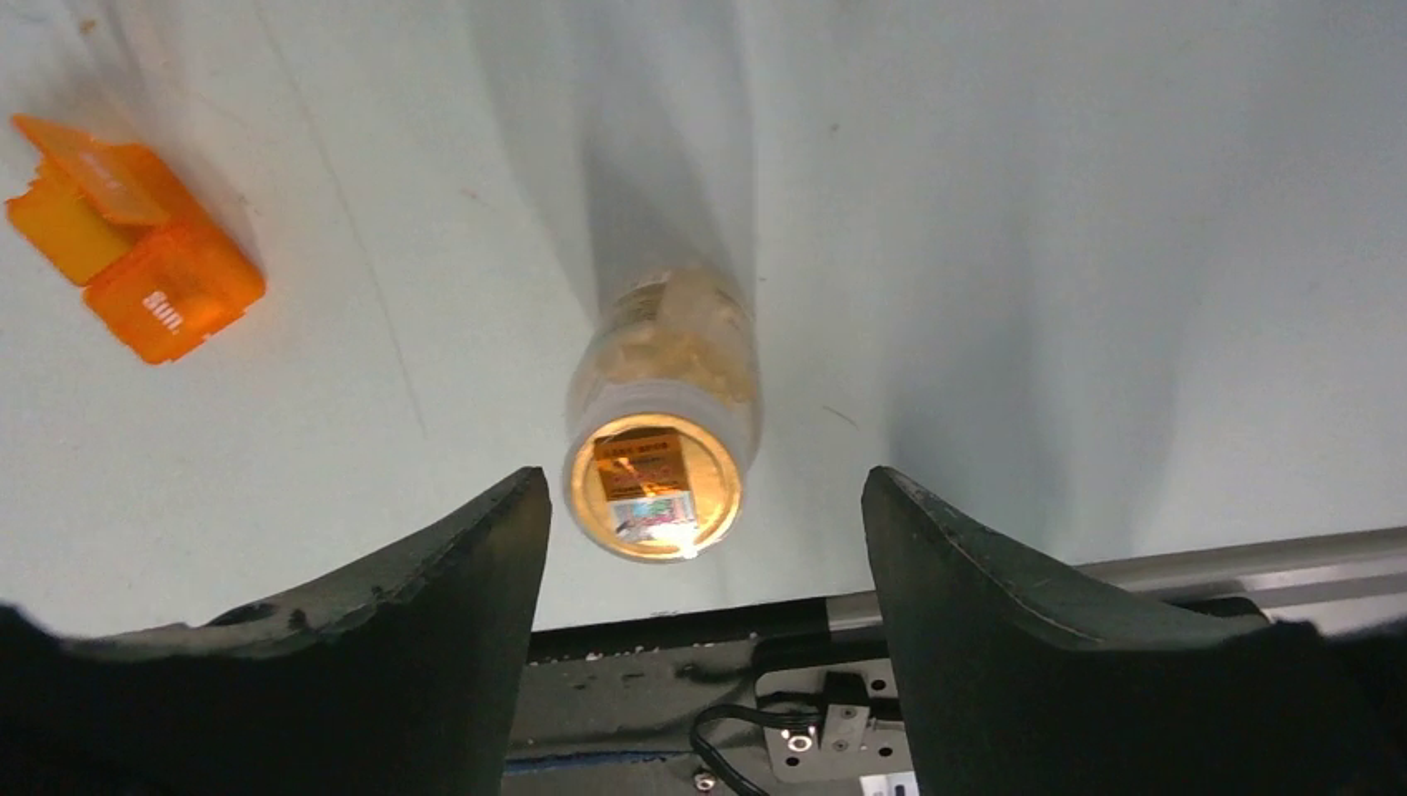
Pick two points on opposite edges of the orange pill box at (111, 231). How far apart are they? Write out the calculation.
Actual span ~ 4.3 cm
Edge pixels: (65, 274), (173, 174)
Span in pixels = sqrt((173 - 65)**2 + (274 - 174)**2) = 147 px
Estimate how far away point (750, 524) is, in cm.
27.0
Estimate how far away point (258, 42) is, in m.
0.202
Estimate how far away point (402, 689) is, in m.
0.078
